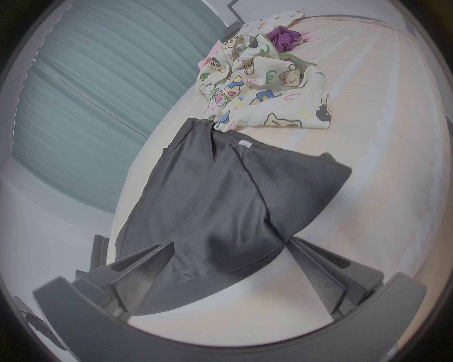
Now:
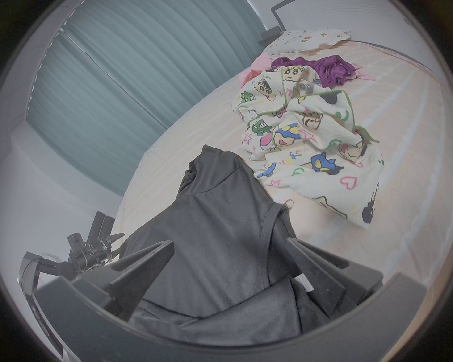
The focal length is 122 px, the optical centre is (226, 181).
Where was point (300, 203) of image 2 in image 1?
[258, 133]
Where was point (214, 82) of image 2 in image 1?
[185, 85]
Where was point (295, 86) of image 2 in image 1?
[233, 50]
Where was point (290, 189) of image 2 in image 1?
[246, 126]
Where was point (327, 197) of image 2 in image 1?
[275, 112]
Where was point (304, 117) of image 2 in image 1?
[245, 70]
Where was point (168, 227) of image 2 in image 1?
[152, 207]
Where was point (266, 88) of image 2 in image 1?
[215, 63]
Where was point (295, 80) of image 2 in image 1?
[231, 46]
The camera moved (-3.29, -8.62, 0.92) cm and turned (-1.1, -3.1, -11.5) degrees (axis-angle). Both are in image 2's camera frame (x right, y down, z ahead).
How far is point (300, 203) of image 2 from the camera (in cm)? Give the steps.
Same point in image 1: (258, 133)
Lens distortion: too large to triangulate
Depth ≈ 14.4 cm
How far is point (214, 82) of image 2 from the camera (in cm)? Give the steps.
Same point in image 1: (185, 85)
Lens distortion: too large to triangulate
Depth ≈ 116.1 cm
